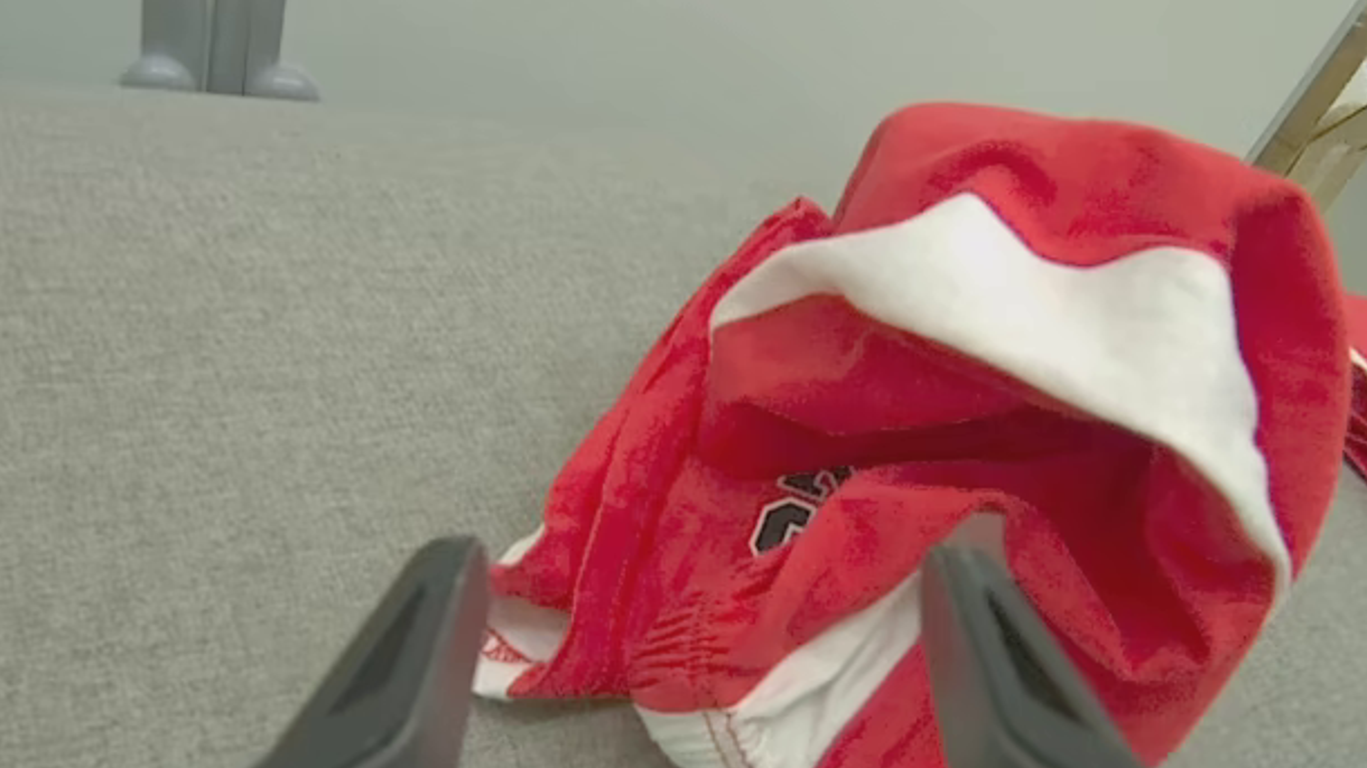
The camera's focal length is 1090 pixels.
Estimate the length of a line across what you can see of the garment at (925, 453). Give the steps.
Physical size ≈ 12.7 cm
Endpoints: (661, 338), (1271, 605)
Size in the image = sqrt((1271 - 661)^2 + (605 - 338)^2) = 666 px
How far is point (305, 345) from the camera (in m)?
0.26
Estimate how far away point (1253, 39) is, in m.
1.00
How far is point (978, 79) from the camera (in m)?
0.88
